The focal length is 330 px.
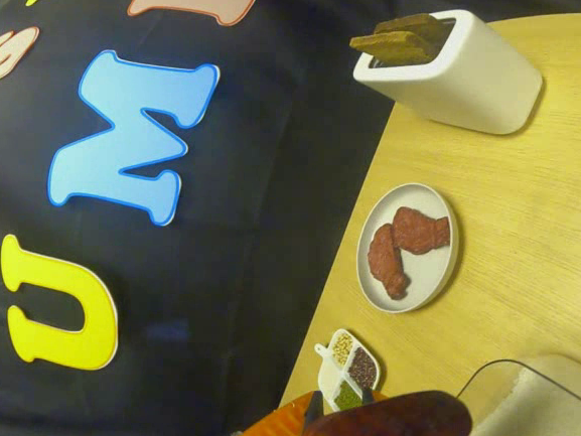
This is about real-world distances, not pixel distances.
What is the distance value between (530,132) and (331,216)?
0.46m

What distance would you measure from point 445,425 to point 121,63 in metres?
0.76

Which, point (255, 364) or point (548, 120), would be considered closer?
point (548, 120)

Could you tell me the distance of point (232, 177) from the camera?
0.63m

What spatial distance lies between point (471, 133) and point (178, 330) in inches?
27.71

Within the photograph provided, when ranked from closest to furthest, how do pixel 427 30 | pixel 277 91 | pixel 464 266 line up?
pixel 427 30 < pixel 464 266 < pixel 277 91

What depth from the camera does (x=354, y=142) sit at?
68.5 cm

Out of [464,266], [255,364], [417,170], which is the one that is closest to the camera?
[464,266]

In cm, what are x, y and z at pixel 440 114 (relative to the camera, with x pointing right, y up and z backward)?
(19.6, 16.9, -38.7)

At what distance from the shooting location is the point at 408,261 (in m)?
0.45

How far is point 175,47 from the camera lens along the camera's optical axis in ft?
1.83

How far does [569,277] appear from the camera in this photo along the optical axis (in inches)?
8.81

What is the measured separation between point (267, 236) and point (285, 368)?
1.267 ft

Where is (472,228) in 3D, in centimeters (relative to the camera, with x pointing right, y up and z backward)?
(23.0, -0.9, -36.3)

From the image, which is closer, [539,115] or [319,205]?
[539,115]

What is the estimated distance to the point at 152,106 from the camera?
0.57 m

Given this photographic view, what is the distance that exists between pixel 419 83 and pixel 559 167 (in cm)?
18.9

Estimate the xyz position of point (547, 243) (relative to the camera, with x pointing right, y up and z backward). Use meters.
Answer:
(0.267, -0.020, -0.259)

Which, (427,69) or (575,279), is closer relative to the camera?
(575,279)

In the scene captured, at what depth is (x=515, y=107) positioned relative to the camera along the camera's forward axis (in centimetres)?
28.3

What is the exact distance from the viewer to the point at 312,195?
68.1 centimetres

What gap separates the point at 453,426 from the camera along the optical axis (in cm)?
5.1

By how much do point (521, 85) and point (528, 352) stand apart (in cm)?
34.3
